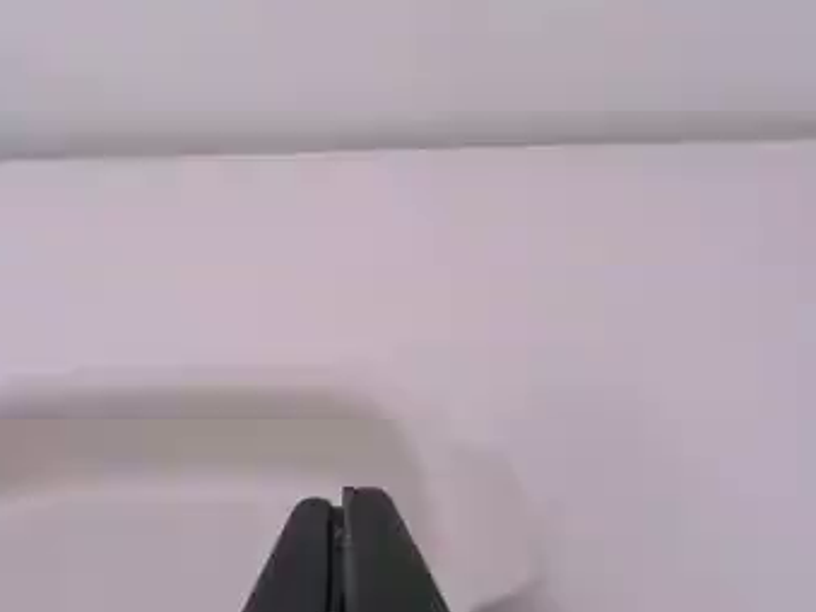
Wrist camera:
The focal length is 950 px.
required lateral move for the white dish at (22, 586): left
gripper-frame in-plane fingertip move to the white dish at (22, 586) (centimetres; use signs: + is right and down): -11, 18
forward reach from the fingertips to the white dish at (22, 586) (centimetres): 16
